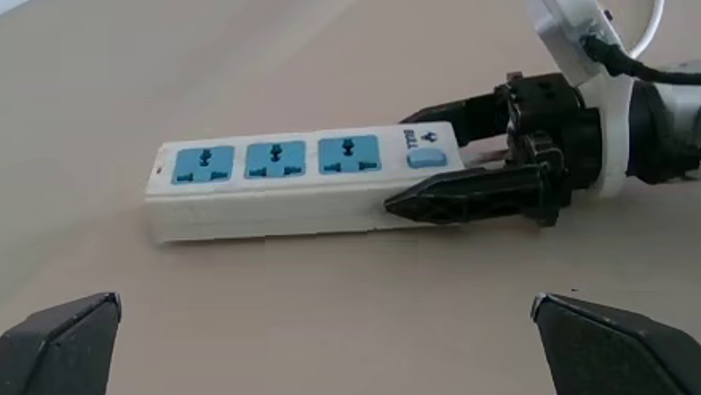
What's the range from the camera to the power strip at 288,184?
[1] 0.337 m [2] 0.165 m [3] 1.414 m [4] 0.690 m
[1]
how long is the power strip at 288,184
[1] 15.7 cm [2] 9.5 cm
[1]
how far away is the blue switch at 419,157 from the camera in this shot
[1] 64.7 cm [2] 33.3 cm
[2]
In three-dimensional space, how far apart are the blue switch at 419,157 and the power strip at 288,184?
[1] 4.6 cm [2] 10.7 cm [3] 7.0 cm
[3]
